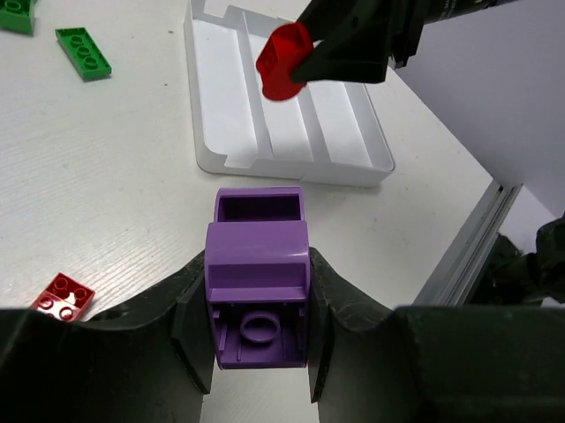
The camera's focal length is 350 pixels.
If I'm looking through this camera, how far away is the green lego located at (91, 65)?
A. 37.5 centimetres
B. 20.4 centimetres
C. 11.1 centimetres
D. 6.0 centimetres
A
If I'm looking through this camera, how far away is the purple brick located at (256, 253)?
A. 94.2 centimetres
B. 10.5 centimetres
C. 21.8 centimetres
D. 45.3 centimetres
B
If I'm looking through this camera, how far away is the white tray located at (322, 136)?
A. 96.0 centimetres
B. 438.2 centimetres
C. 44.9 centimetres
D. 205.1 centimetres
C
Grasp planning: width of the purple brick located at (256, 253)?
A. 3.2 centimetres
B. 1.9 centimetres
A
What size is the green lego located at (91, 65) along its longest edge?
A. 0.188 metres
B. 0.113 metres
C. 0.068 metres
C
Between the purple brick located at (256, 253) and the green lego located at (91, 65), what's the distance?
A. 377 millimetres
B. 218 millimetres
A
